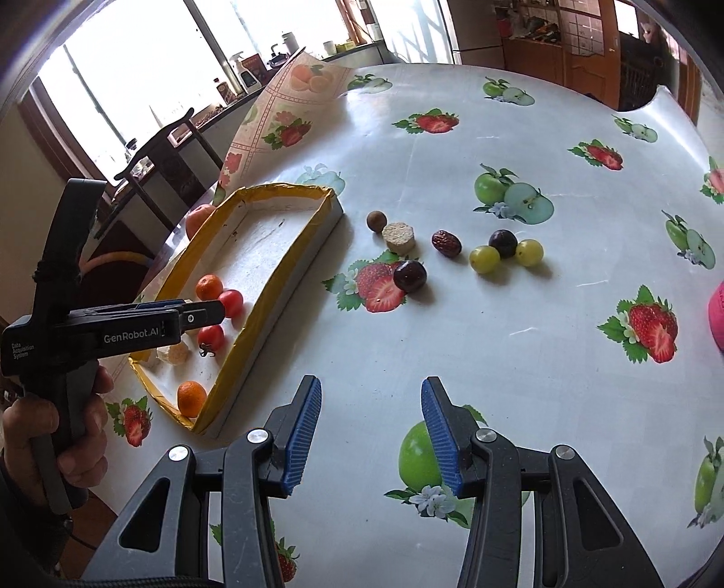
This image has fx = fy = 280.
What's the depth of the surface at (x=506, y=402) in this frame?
0.165 meters
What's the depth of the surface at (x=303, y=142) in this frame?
0.403 meters
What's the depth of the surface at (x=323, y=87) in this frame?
0.416 meters
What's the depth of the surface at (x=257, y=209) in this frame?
0.381 meters
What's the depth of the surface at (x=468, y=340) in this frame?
0.201 meters
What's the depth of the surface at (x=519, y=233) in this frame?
0.239 meters
